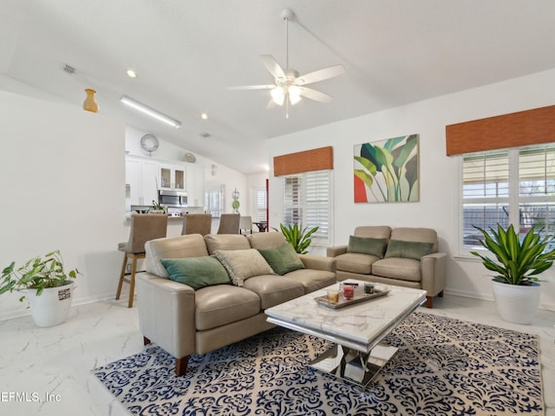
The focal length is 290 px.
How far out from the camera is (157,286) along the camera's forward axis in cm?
203

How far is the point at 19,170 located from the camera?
9.76ft

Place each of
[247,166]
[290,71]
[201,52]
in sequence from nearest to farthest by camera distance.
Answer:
[290,71] < [201,52] < [247,166]

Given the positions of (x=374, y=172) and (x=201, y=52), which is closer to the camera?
(x=201, y=52)

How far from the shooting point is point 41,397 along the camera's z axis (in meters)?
1.64

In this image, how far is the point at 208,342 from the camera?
192cm

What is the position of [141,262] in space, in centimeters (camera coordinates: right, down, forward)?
(-204, 82, 424)

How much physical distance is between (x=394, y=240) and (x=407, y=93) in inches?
77.0

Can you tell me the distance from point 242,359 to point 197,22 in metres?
3.36

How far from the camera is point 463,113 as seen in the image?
3.73 meters

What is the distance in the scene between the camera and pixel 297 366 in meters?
2.00

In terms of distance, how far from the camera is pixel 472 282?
12.1 feet

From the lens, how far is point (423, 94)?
389 cm

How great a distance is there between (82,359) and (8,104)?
2.76 meters

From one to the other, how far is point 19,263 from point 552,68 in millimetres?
6056

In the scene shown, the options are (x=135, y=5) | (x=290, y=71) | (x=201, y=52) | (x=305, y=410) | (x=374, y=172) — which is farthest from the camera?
(x=374, y=172)

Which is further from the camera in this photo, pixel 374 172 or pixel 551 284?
pixel 374 172

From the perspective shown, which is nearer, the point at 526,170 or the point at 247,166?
the point at 526,170

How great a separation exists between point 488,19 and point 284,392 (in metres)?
3.44

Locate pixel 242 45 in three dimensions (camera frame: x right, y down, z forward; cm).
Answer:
(-42, -191, 336)

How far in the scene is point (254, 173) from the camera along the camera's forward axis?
30.4 feet

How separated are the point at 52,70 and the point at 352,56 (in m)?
4.88

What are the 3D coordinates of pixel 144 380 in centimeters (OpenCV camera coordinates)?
(-86, 111, 182)
